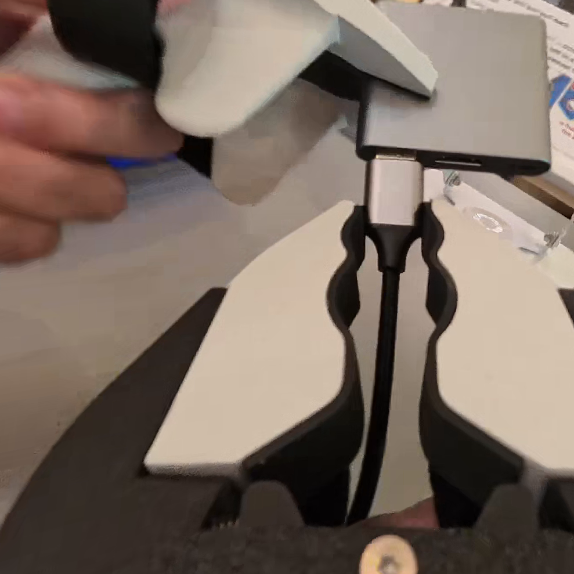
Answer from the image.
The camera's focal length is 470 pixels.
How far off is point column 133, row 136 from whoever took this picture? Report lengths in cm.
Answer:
~14.3 cm
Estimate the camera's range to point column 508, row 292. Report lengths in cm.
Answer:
~8.6 cm
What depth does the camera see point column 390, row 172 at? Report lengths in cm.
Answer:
~12.6 cm
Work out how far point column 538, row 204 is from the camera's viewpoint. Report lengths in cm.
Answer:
~58.7 cm
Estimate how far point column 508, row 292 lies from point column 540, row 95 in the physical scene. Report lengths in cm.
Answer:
~7.6 cm
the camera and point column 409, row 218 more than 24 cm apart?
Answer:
no
